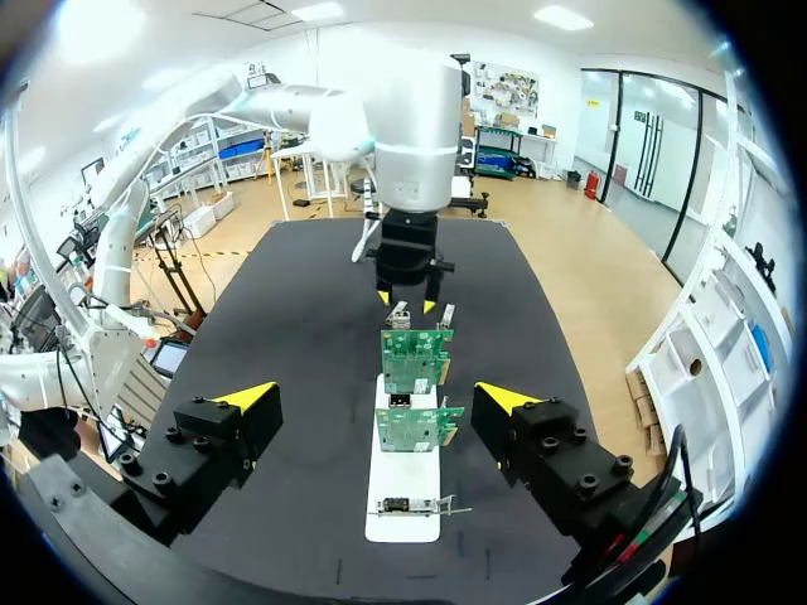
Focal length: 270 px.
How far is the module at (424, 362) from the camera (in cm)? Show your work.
Physical size ≈ 6.8 cm
Endpoints: (382, 362), (449, 362)
Size in the image = 449 − 382 = 67 px
Distance from the camera = focal length × physical size ÷ size in the image = 270 × 6.8 ÷ 67 = 27.4 cm
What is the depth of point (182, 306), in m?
1.586
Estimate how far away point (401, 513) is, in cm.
19.9
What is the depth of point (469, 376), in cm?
35.4
